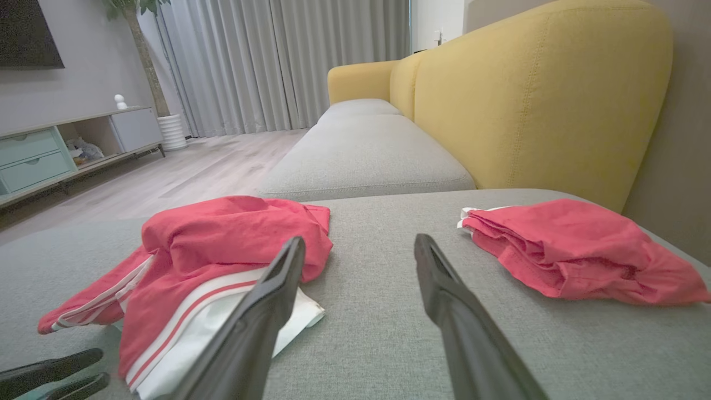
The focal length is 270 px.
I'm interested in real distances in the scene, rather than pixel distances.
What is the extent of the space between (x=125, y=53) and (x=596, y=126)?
390.6cm

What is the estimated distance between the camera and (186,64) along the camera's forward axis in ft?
10.940

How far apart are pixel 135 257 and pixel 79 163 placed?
2672 millimetres

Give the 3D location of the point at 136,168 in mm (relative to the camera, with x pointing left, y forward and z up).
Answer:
(2025, 2471, 499)

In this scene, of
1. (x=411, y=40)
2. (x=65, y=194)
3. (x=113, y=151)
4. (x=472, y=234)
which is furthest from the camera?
(x=411, y=40)

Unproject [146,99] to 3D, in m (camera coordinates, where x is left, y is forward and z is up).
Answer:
(2.323, 2.963, 1.369)

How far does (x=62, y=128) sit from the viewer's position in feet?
6.799

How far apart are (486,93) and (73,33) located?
11.065ft

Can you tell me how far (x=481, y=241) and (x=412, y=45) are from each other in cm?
344.2

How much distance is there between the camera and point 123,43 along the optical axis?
105.40 inches

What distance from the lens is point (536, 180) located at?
0.577m

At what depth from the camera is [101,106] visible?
7.958ft

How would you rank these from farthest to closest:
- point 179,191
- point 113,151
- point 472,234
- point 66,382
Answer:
1. point 113,151
2. point 179,191
3. point 472,234
4. point 66,382

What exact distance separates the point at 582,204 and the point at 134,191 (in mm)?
2378

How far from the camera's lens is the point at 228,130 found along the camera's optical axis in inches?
145.00

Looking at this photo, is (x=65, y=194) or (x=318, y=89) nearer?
(x=65, y=194)

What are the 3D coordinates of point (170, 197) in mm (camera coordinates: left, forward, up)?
(1158, 1688, 154)

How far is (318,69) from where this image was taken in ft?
11.048

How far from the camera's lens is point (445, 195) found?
0.468 meters

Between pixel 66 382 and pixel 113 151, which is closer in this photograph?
pixel 66 382

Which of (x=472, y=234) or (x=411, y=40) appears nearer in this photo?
(x=472, y=234)

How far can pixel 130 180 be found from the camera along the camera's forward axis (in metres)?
2.122

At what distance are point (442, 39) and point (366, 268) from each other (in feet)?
7.463
